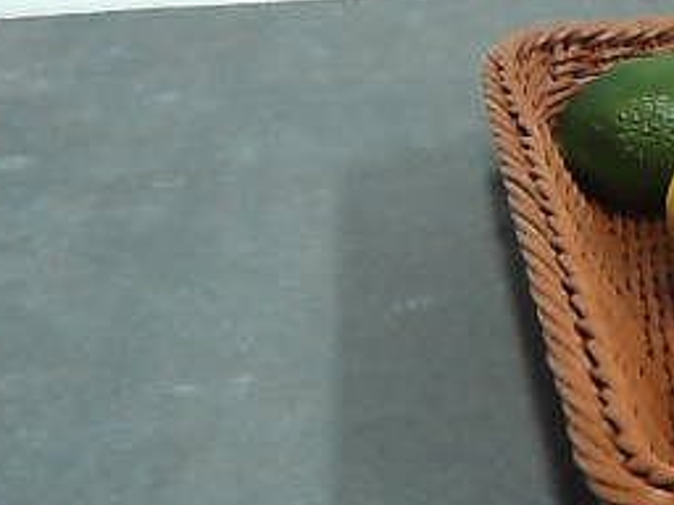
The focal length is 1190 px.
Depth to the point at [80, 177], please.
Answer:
53.2 centimetres
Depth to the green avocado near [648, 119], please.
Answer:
40.4 centimetres
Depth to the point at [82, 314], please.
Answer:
43.0 centimetres
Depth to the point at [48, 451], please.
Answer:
36.1 centimetres
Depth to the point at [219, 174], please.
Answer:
52.1 centimetres
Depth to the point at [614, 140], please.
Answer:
40.9 centimetres
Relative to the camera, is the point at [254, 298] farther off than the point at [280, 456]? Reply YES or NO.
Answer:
YES
